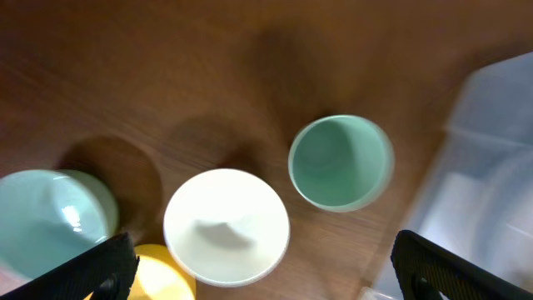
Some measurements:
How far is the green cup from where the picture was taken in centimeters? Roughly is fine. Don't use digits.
Twenty-eight centimetres
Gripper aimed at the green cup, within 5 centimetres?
No
